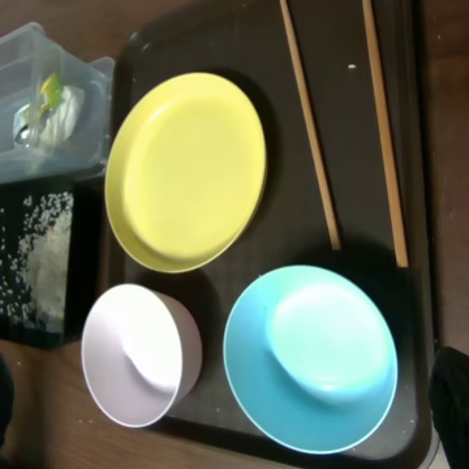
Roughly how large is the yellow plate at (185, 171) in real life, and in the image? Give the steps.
Physical size ≈ 18.2 cm
Opposite edges: (185, 74), (185, 270)
Apparent size = 270 - 74 = 196 px
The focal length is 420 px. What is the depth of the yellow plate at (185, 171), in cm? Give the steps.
Depth = focal length * physical size / apparent size = 420 * 18.2 / 196 = 39.0 cm
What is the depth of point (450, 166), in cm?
28.2
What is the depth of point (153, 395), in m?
0.382
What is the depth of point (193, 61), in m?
0.415
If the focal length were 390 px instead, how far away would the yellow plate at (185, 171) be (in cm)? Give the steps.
Depth = focal length * physical size / apparent size = 390 * 18.2 / 196 = 36.2 cm
